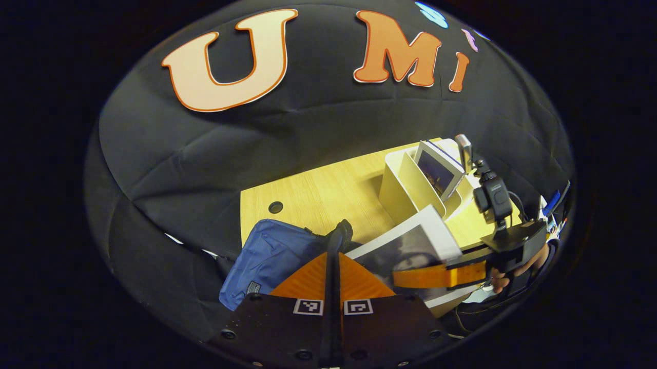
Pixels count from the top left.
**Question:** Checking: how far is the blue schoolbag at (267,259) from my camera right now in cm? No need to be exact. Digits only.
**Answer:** 35

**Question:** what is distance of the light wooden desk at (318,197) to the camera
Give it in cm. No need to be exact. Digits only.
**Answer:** 60

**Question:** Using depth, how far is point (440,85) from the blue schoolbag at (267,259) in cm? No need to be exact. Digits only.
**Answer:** 88

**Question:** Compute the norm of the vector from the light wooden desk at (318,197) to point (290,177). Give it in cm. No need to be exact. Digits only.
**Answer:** 17

